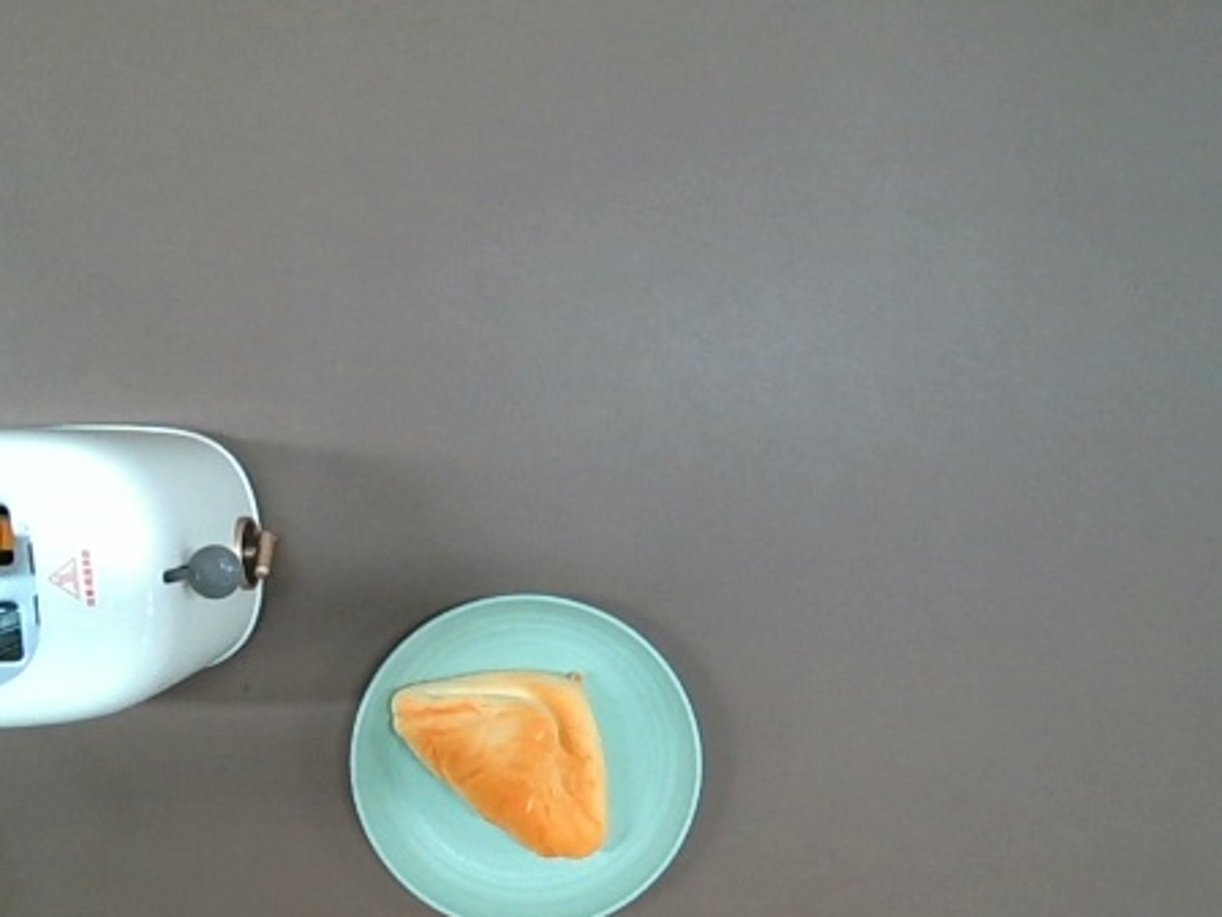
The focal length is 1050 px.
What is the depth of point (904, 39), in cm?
56.7
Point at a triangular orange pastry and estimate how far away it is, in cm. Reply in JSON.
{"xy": [510, 736], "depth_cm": 56.6}
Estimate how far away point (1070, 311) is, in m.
0.586
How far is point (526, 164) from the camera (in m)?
0.574
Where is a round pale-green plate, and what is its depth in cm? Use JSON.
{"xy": [461, 863], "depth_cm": 61.4}
